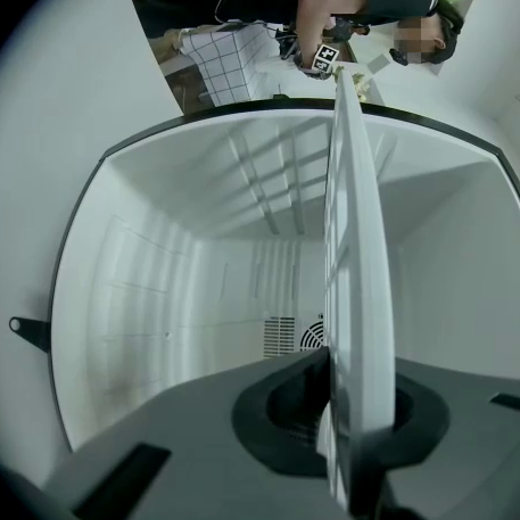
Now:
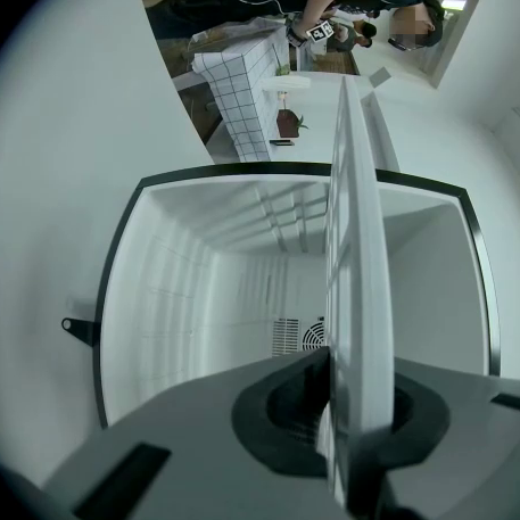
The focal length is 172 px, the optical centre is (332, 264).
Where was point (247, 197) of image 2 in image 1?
[221, 151]
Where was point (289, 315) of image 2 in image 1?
[283, 313]
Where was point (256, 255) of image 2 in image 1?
[244, 241]
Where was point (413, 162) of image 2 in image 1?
hidden
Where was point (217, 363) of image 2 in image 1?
[201, 369]
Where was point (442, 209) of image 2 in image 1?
[479, 168]
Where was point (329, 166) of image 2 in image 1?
[331, 102]
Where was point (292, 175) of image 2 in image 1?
[280, 112]
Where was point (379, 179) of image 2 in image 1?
[400, 120]
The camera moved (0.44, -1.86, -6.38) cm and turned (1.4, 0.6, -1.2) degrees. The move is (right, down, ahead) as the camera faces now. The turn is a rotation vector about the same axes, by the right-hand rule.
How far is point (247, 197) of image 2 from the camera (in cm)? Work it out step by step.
In image 1: (221, 151)
Lens distortion: too large to triangulate
Depth ≈ 18.5 cm
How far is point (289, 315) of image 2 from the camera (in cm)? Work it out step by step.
In image 1: (283, 313)
Lens distortion: small
Without the rotation = (283, 313) rotated by (-1.4, -0.6, 1.2) degrees = (280, 317)
Parallax in x = 280 - 289 = -9 px, too small to triangulate
Depth ≈ 31.7 cm
